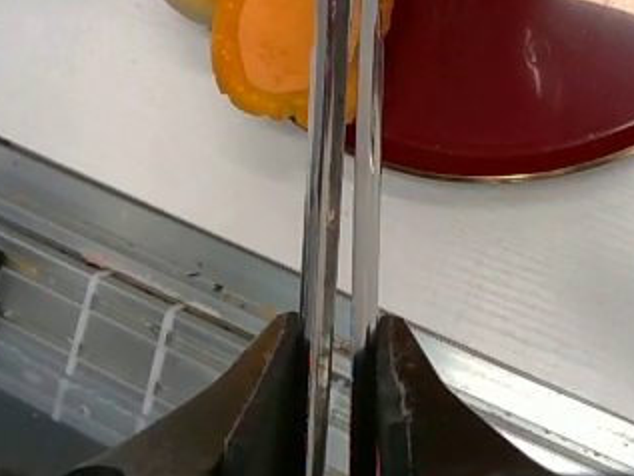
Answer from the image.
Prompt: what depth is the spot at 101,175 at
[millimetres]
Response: 427 millimetres

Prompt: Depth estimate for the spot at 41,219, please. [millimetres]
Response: 466 millimetres

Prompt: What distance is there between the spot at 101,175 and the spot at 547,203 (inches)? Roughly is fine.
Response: 9 inches

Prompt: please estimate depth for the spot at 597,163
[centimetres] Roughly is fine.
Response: 31 centimetres

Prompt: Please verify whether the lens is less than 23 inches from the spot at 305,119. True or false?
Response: true

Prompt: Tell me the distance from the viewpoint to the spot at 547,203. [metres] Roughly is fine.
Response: 0.34 metres

